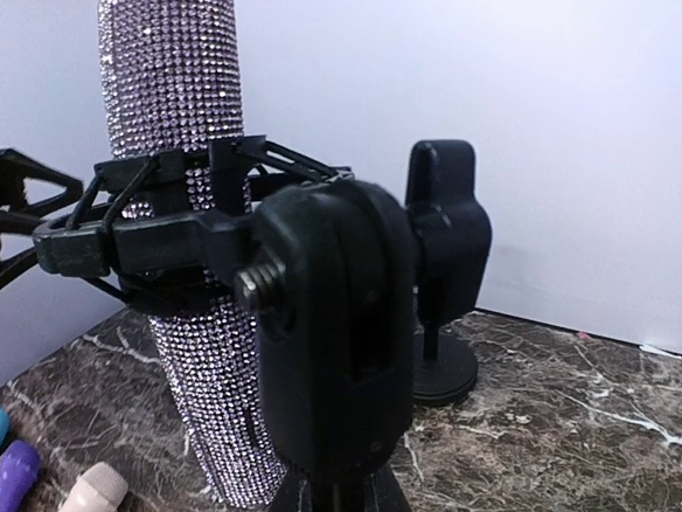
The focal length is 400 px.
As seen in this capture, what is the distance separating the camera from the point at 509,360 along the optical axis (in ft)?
1.45

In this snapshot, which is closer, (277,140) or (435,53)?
(435,53)

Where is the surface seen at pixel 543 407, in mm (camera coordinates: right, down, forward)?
(217, 160, 369)

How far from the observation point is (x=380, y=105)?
53.3cm

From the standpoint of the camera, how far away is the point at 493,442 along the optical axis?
34.2 centimetres

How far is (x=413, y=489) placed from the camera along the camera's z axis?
30.9 centimetres

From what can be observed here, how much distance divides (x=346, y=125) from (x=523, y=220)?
0.29 metres

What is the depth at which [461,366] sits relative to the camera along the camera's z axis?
424 millimetres

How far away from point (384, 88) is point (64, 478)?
63.0 cm

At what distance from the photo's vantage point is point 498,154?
0.47 meters

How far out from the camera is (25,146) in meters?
0.49

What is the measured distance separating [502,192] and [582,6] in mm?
256

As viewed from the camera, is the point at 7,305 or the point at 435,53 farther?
the point at 7,305

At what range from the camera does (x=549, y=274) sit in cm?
48.8

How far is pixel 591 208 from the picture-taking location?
422 millimetres

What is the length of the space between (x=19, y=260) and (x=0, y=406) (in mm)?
430

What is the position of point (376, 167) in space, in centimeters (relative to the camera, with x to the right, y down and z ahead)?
(5.2, -13.0, 58.0)

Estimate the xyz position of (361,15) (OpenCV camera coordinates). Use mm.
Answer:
(29, -332, 486)

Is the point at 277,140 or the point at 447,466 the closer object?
the point at 447,466

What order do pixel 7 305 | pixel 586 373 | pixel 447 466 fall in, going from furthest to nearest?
1. pixel 7 305
2. pixel 586 373
3. pixel 447 466

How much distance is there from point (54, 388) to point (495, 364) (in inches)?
23.85

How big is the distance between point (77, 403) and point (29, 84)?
0.50 meters

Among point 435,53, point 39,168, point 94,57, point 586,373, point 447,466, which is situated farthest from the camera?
point 94,57
